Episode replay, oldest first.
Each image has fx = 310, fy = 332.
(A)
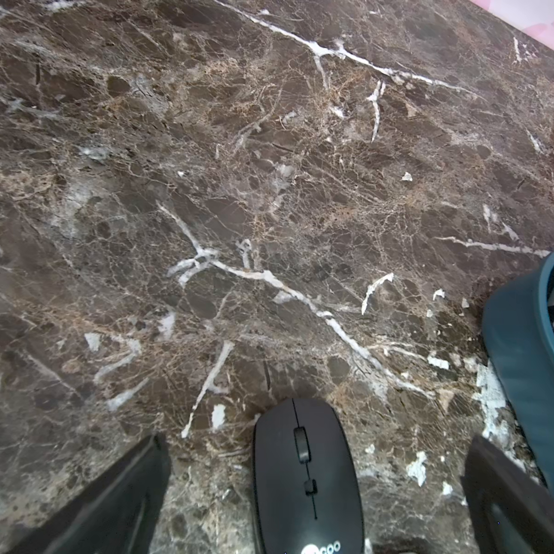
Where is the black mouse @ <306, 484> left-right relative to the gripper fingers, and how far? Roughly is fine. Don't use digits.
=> Four millimetres to the left
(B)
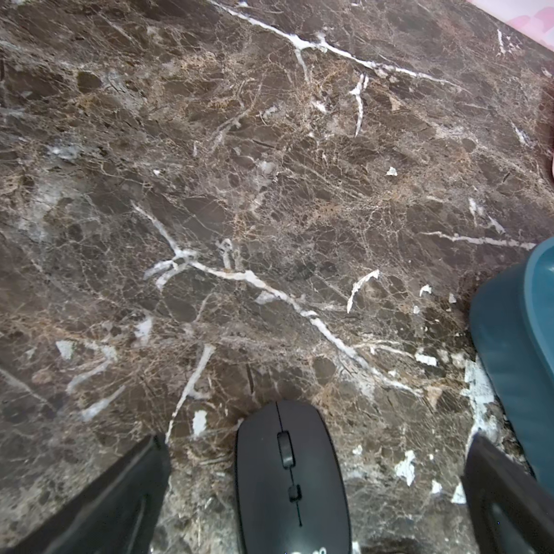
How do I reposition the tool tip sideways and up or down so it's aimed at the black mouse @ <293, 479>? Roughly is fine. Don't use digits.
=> Ten millimetres to the left; seventy-three millimetres down
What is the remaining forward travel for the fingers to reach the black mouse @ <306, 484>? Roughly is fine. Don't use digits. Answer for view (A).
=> Thirty-eight millimetres
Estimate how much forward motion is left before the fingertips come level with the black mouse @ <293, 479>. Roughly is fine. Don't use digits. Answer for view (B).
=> Thirty-seven millimetres
